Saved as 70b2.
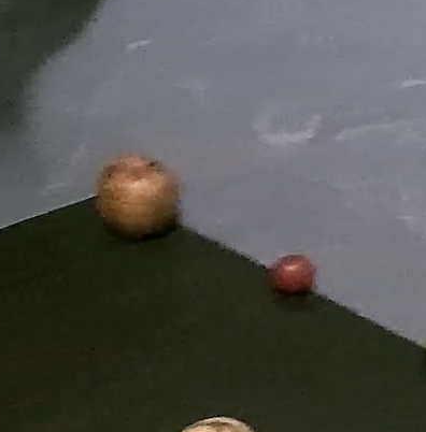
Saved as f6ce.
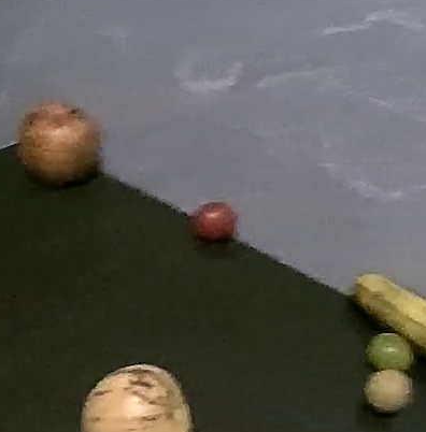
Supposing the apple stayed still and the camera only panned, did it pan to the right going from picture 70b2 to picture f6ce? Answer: yes
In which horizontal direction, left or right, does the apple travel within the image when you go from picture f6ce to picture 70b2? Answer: right
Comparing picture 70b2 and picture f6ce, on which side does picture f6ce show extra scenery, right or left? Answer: right
